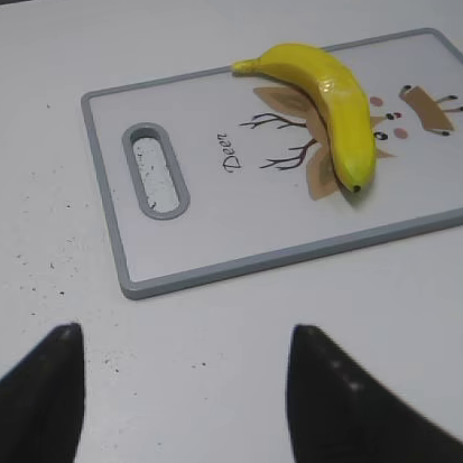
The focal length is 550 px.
The straight-line distance between the gripper tips and the board at column 258, row 203 is 32 cm.
